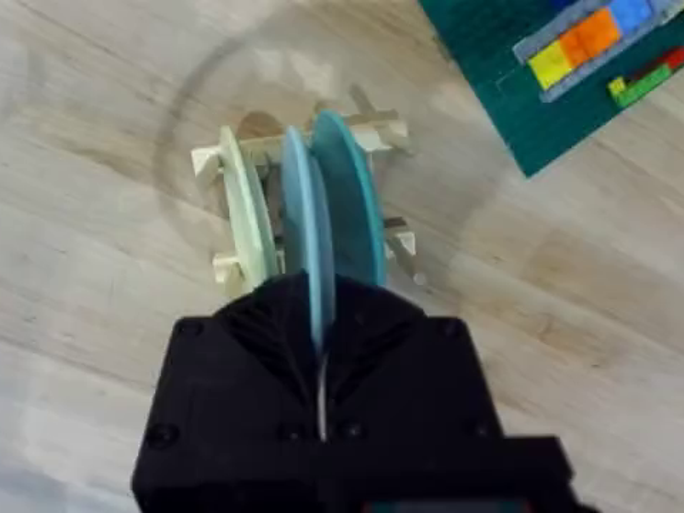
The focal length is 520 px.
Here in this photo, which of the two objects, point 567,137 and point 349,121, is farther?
point 567,137

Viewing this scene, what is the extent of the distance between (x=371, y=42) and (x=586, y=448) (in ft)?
1.144

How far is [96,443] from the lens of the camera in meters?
0.363

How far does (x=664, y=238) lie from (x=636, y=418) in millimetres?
147

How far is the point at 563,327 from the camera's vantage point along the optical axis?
0.383m

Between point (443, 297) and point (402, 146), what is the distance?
0.118 m

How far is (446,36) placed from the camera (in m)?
0.301

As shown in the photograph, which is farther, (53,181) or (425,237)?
(425,237)

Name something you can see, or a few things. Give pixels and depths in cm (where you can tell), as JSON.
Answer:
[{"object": "rack", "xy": [384, 131], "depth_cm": 28.6}, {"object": "cream plate", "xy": [241, 214]}]

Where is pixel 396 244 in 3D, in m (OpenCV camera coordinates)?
(0.034, -0.008, 0.326)

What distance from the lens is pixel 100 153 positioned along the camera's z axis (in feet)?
0.981

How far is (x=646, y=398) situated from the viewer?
1.359 feet

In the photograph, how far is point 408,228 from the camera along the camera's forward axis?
327 mm

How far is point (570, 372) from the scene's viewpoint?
397 mm

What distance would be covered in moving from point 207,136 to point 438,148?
14.1cm

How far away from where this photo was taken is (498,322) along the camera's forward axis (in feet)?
1.227

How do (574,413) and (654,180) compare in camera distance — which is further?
(574,413)

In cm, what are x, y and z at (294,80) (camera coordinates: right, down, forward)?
(-2.8, -10.3, 30.1)
